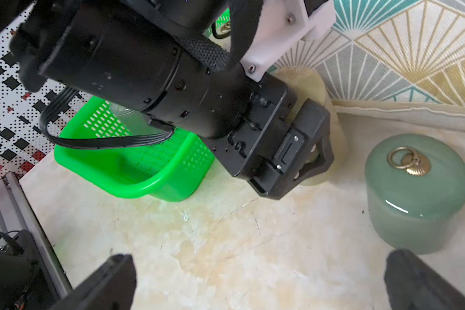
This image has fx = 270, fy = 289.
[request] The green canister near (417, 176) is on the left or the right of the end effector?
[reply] right
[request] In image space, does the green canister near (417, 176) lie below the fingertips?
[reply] no
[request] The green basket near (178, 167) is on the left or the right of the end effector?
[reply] left
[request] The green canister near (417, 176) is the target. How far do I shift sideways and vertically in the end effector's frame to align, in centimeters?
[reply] 13.4 cm right, then 5.3 cm down
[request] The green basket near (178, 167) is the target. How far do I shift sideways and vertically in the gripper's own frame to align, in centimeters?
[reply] 9.5 cm left, then 10.6 cm down
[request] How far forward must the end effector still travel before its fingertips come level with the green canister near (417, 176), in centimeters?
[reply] roughly 12.2 cm
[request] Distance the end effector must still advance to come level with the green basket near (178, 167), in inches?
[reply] roughly 8.0 in
